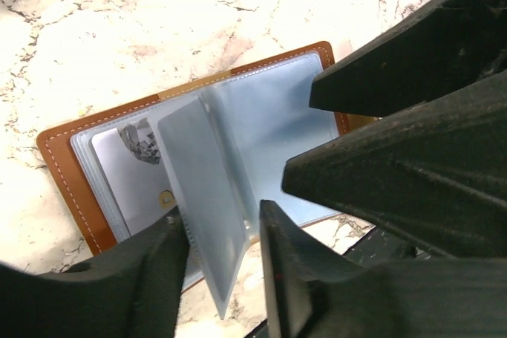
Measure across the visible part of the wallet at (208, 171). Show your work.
True span ≈ 9.7 cm
Endpoints: (180, 86), (239, 265)
Span in pixels = sqrt((239 - 180)^2 + (265 - 86)^2) = 188 px
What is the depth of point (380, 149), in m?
0.085
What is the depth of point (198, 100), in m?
0.154
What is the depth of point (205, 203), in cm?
14.0
